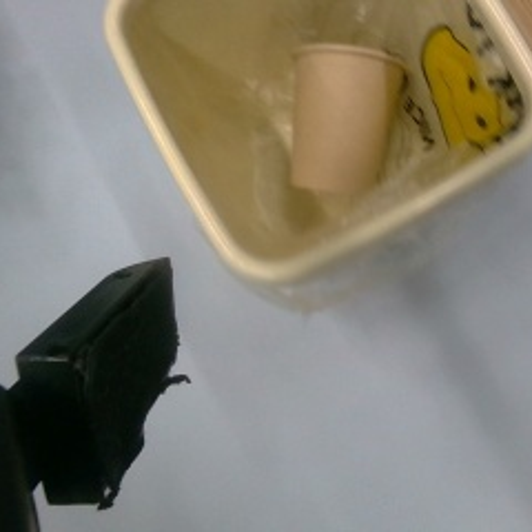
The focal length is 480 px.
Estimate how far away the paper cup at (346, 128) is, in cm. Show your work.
Real size ≈ 9.2 cm
Endpoints: (344, 194), (349, 48)
Apparent size = √((349 - 344)² + (194 - 48)²) = 146 px
Distance from the camera = focal length × real size / apparent size = 480 × 9.2 / 146 = 30.2 cm
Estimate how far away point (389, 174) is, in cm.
33.4
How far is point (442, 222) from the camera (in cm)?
34.4
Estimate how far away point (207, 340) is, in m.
0.337
